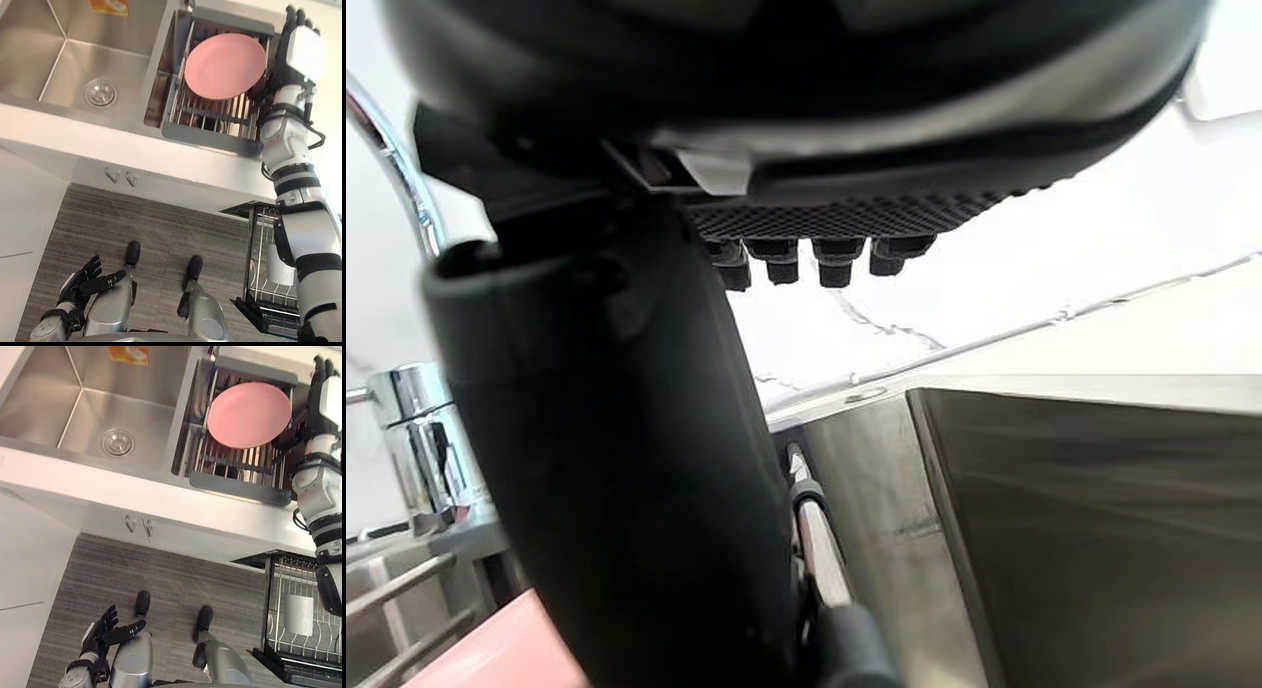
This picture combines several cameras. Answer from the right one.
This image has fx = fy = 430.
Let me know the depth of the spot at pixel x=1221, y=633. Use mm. 107
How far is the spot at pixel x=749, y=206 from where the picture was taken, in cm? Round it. 7
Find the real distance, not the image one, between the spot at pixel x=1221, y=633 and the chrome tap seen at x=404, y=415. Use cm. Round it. 39
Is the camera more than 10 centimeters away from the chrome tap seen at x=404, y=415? yes
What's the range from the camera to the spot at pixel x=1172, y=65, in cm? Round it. 5
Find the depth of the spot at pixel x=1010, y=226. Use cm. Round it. 42
